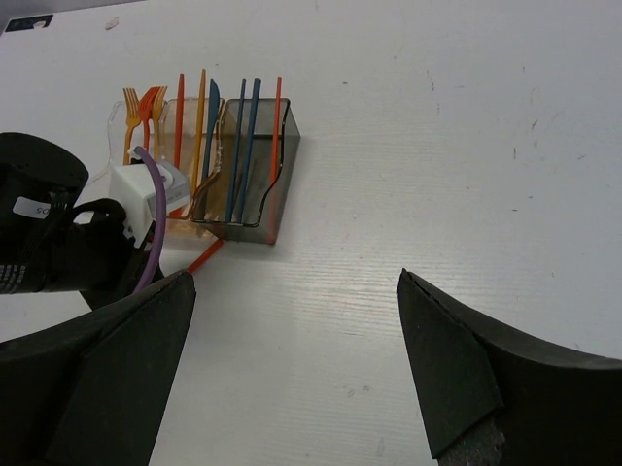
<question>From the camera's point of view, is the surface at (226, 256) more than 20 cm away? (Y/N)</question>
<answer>Y</answer>
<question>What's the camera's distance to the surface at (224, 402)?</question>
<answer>Its depth is about 38.1 cm.</answer>
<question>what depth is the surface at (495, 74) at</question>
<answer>About 44.8 cm from the camera.</answer>
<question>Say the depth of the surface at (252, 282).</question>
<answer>That's 42.3 cm.</answer>
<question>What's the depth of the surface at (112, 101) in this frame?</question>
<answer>The camera is 59.2 cm from the surface at (112, 101).</answer>
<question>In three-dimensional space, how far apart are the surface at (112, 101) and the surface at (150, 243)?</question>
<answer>Somewhere around 38.9 cm.</answer>
